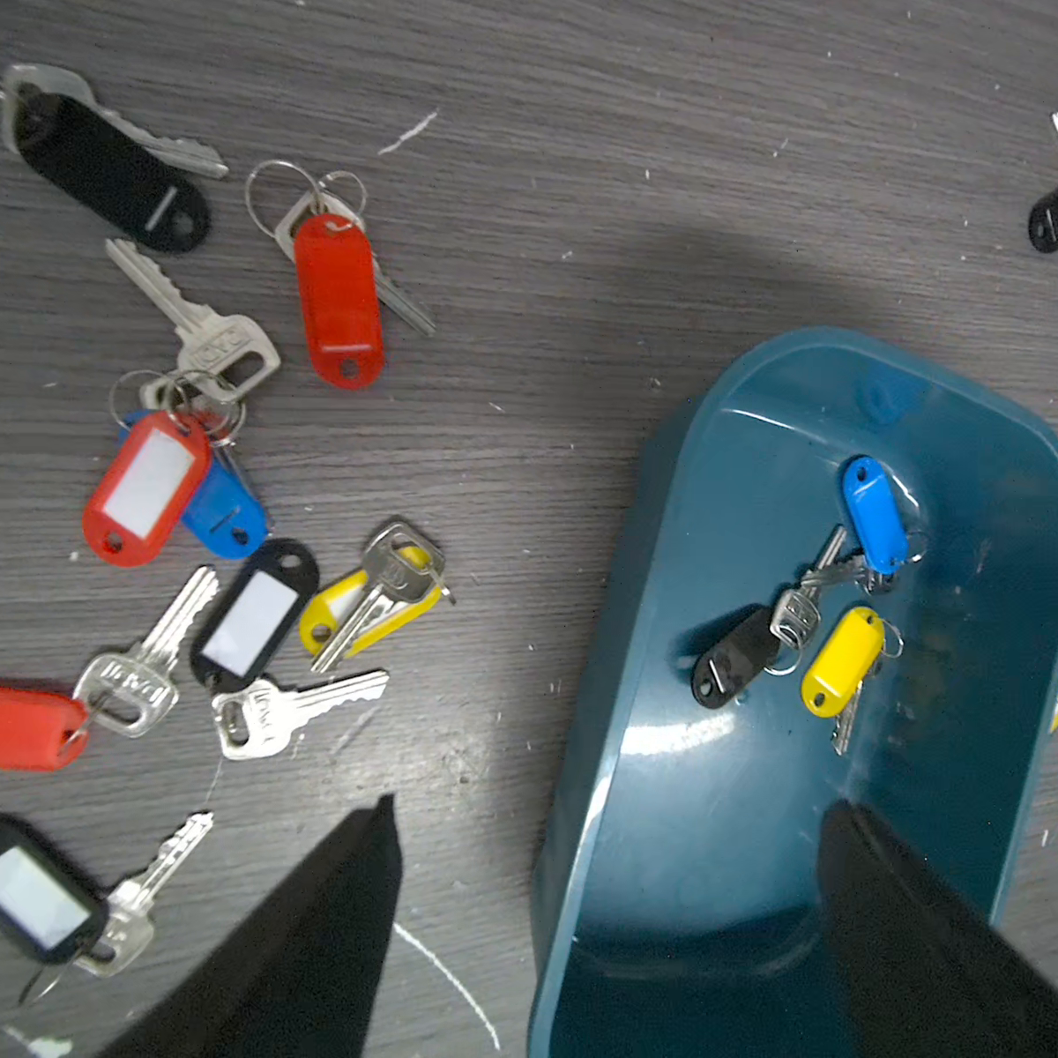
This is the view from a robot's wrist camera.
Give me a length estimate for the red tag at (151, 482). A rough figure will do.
Around 5 centimetres
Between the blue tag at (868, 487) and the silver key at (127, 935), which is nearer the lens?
The silver key
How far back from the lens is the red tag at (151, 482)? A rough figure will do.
Around 17 centimetres
